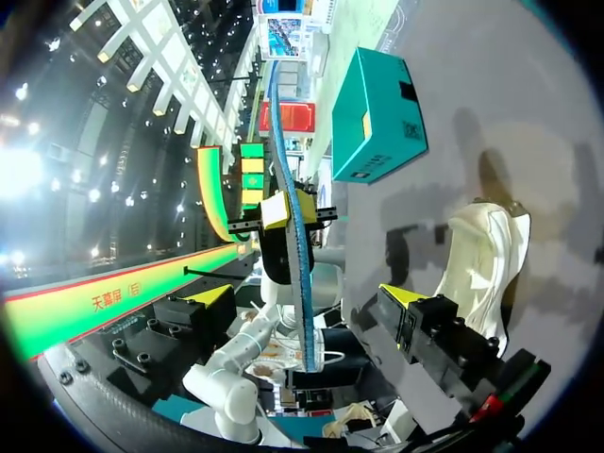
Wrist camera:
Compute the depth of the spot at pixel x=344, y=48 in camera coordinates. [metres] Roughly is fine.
3.18 metres
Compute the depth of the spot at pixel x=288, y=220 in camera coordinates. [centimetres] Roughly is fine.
16 centimetres
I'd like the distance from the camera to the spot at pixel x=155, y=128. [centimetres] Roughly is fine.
446 centimetres
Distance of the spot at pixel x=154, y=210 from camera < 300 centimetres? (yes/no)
no
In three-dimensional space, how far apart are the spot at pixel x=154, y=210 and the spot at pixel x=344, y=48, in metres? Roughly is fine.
7.04 metres
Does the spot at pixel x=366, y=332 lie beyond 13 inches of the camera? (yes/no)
yes
